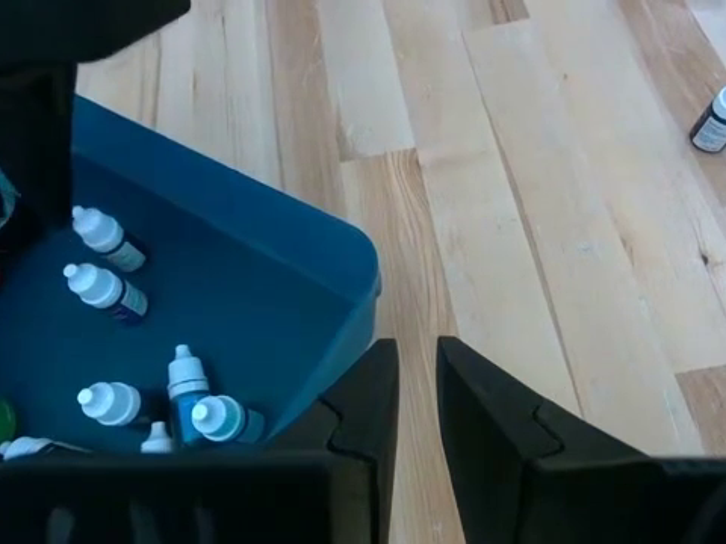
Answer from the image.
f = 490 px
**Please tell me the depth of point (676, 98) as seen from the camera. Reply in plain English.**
26.3cm or so.

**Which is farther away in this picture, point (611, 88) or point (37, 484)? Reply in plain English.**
It's point (611, 88).

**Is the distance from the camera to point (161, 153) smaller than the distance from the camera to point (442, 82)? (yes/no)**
Yes

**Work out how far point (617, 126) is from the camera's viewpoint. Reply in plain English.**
Estimated at 26.2cm.

